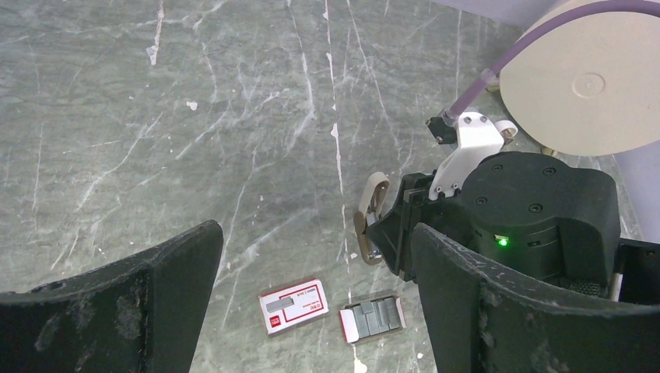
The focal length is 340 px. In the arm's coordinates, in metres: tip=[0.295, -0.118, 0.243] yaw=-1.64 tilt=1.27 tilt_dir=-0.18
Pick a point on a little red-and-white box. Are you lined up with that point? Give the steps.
Little red-and-white box: at (294, 305)
Where the gripper would land if lowered straight down: (243, 278)
Offset right in the image ≈ 0.052 m
Offset up in the image ≈ -0.025 m
Image right, in the arm's axes = (cos(yaw), sin(yaw)) = (cos(-1.64), sin(-1.64)) = (-0.069, -0.998)
Image up, in the arm's axes = (-sin(yaw), cos(yaw)) = (0.998, -0.069)
Move = offset right × image right + offset up × image up = 0.052 × (-0.069, -0.998) + (-0.025) × (0.998, -0.069) = (-0.029, -0.050) m
New position = tip + move = (0.295, -0.118) + (-0.029, -0.050) = (0.266, -0.168) m
Length of the move = √((-0.029)² + (-0.050)²) = 0.058 m
Lined up (within 0.02 m)? 0.058 ≥ 0.02, so no
